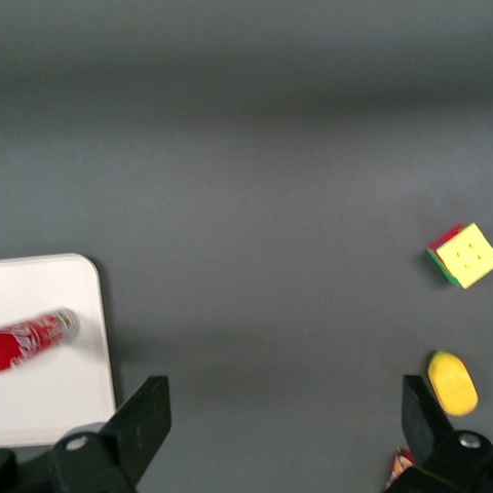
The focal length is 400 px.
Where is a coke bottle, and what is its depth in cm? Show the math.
Position in the image: (20, 342)
Edge pixels: (18, 322), (30, 359)
Span in pixels = sqrt((30 - 18)^2 + (359 - 322)^2) = 39 px
Actual span: about 4.8 cm
Depth = focal length * actual span / span in pixels = 400 * 4.8 / 39 = 49.2 cm
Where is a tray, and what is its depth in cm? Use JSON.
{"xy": [35, 293], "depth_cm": 56.0}
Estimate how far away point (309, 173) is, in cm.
53.1
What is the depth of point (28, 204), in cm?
55.3
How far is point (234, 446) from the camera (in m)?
0.56
